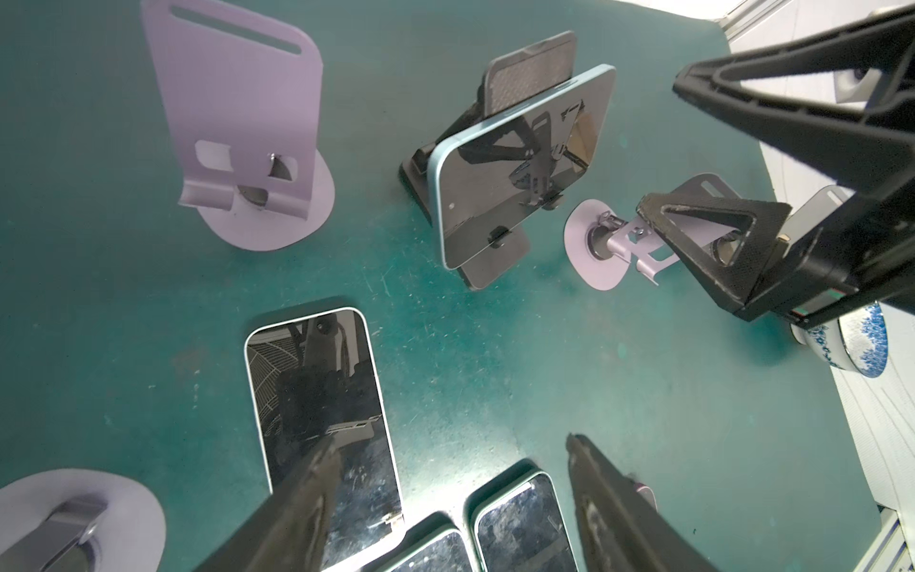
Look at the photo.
1. Does the purple stand @ column 239, row 66 have to shift right to be in line with the gripper, which stays put? Write 1 for yes and 0 for no.
1
2. Considering only the image's vertical axis, to reach the phone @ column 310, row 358, which way does the purple stand @ column 239, row 66 need to move?
down
3. Which side should the gripper move toward to increase its distance from the phone?
right
4. If the robot picked up the phone and carried it to the purple stand @ column 239, row 66, would that object end up farther from the camera or closer to it than where it started?
closer
